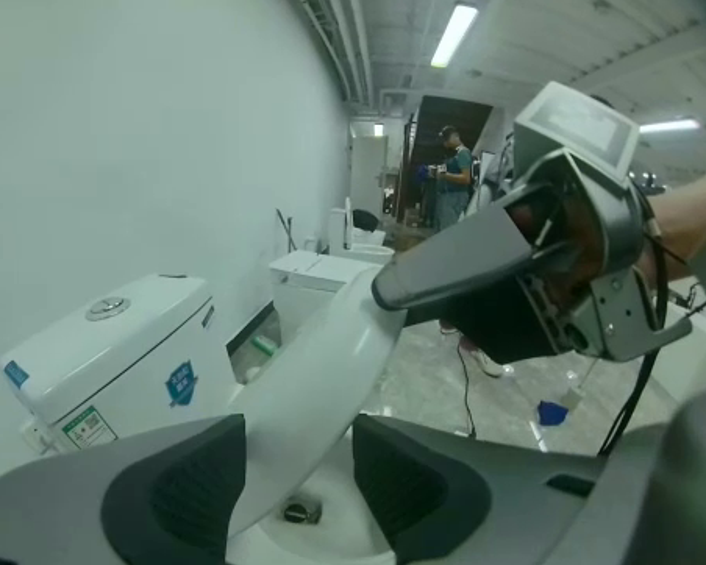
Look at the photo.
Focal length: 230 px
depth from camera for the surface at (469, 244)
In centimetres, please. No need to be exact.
11 centimetres
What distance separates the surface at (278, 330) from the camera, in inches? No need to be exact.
55 inches
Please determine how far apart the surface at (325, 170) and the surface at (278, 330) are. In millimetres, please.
2199 millimetres
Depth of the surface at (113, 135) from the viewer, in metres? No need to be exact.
0.37 metres
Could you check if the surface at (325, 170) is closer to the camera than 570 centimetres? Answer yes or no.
yes
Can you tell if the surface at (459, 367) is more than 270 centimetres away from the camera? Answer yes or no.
no
